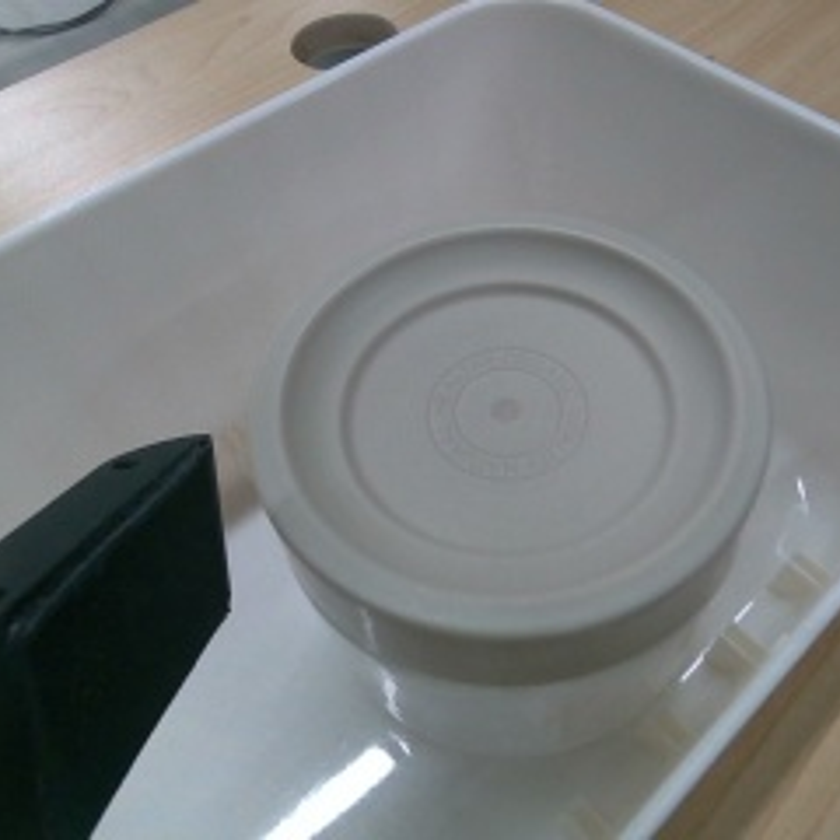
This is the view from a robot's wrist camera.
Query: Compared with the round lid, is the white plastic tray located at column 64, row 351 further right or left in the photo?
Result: left
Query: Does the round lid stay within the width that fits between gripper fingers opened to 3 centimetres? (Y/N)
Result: N
